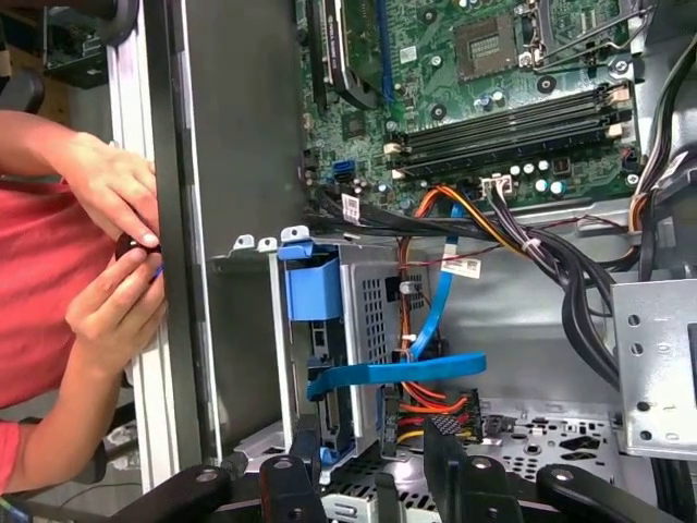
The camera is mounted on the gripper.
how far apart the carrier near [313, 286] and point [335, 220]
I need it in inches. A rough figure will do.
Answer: They're about 4 inches apart.
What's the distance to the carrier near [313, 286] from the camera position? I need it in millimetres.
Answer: Its depth is about 217 millimetres.
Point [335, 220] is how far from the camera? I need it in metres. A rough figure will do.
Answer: Approximately 0.30 metres.
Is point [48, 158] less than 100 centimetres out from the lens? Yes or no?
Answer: Yes.
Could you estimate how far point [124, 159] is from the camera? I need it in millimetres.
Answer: 467 millimetres.
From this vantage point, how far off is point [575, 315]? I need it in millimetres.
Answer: That's 201 millimetres.
